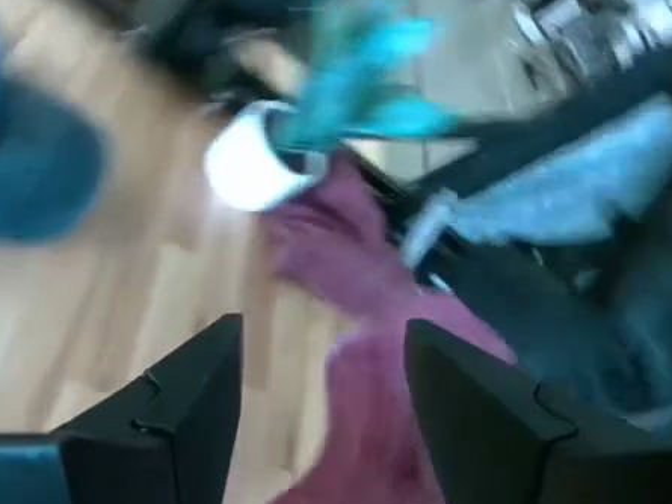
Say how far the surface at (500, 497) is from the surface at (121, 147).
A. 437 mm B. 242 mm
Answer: A. 437 mm
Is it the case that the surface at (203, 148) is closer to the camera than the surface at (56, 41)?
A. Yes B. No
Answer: B. No
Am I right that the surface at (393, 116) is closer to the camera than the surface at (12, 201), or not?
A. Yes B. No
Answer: B. No
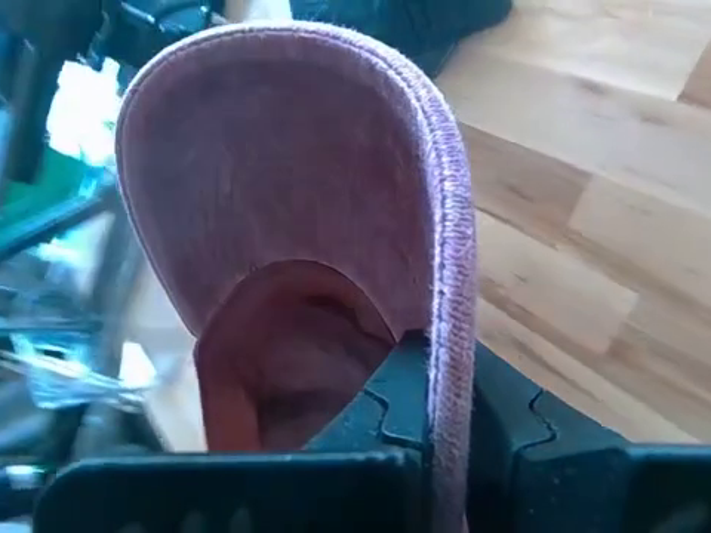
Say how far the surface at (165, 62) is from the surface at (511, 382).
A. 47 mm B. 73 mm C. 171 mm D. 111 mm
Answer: D. 111 mm
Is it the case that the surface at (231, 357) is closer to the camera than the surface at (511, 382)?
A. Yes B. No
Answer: B. No
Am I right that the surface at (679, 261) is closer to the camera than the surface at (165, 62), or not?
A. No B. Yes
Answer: A. No
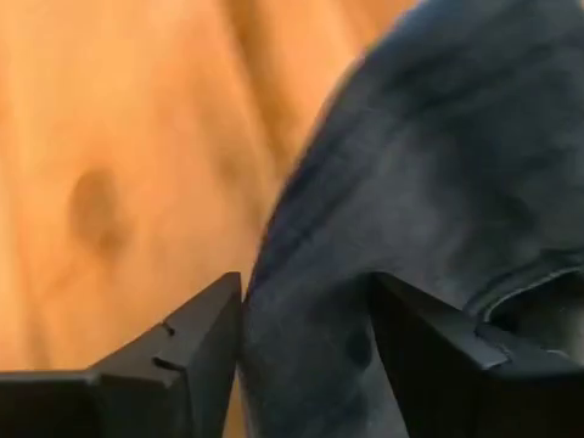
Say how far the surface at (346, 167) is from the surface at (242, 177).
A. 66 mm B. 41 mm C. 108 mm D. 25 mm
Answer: B. 41 mm
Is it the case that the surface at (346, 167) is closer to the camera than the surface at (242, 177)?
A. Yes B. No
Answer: A. Yes
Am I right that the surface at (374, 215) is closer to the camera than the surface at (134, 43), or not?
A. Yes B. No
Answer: A. Yes
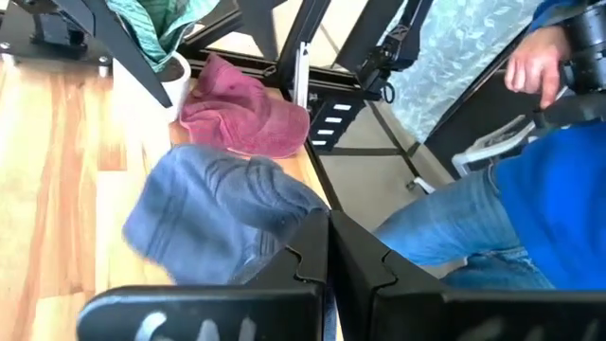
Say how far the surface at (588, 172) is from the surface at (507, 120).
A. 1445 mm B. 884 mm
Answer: A. 1445 mm
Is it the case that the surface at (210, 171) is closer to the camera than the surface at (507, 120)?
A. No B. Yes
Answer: B. Yes
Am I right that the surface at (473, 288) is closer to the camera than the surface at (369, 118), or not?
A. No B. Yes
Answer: B. Yes
